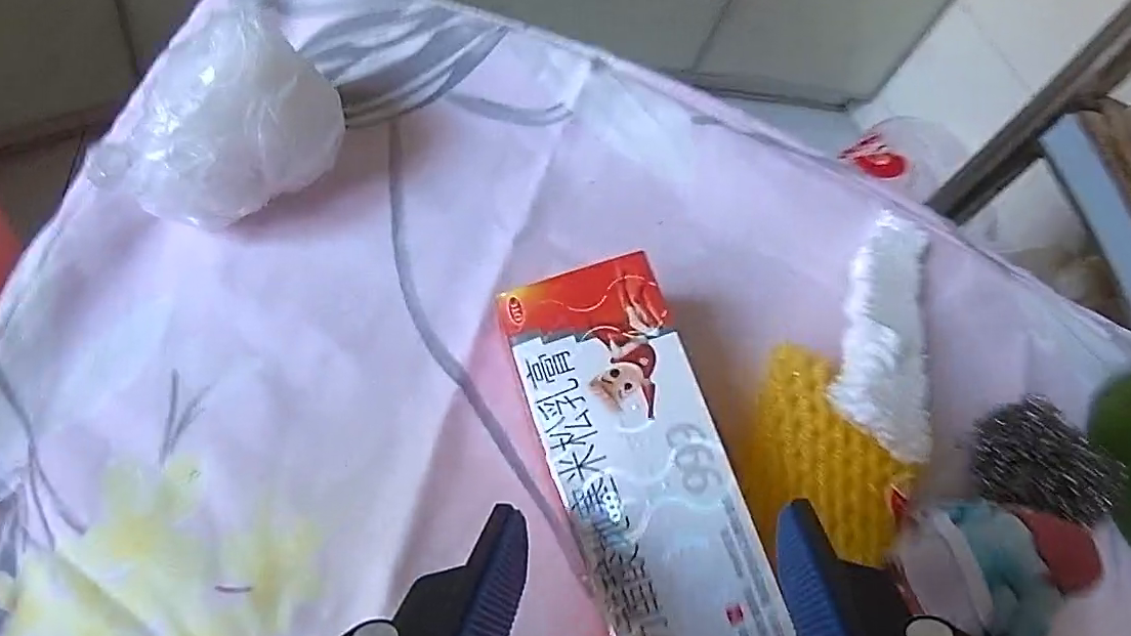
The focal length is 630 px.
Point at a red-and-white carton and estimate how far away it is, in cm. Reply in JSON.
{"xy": [652, 505], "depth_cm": 13.9}
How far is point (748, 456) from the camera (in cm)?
17.8
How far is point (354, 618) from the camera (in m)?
0.130
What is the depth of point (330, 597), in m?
0.130
